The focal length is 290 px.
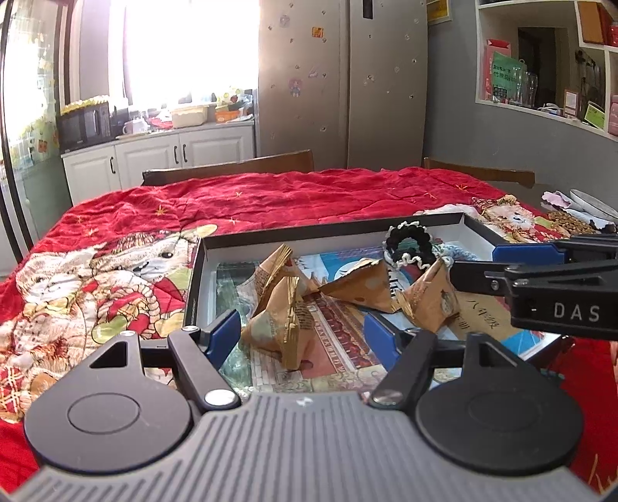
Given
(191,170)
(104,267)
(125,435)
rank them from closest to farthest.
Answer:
(125,435) < (104,267) < (191,170)

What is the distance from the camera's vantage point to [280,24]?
104.2cm

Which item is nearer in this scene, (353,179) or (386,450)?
(386,450)

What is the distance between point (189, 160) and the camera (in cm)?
159.2

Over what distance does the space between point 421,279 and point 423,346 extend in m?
0.132

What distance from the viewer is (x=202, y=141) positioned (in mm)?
1562

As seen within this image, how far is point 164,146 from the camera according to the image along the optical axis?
4.974 ft

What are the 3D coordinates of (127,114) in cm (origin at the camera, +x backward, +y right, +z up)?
(-152.9, -121.3, 89.4)

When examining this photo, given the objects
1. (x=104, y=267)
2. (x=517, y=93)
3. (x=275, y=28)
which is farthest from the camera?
(x=275, y=28)

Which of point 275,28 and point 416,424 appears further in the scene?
point 275,28

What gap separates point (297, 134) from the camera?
1324mm

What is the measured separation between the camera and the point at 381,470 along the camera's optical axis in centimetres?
3.8

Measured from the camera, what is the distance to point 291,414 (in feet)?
0.179

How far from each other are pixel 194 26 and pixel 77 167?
1303 millimetres

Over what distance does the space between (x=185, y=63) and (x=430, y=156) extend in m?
1.817

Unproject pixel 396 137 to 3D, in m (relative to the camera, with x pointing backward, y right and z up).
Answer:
(-1.423, 0.491, 0.583)

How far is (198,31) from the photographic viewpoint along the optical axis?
5.147 feet

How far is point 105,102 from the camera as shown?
4.252 feet

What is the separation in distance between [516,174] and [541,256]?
0.879m

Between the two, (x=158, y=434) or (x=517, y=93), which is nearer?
(x=158, y=434)

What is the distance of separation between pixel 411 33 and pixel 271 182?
1354mm

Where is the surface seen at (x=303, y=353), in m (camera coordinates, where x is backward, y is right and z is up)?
(-0.191, -0.001, -0.075)
